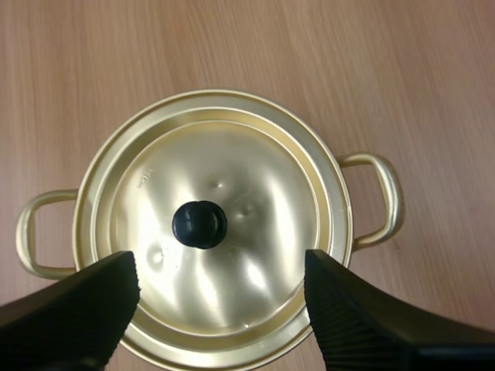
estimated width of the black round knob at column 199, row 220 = 30 millimeters
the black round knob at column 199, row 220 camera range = 160 millimeters
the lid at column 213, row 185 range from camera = 191 millimeters
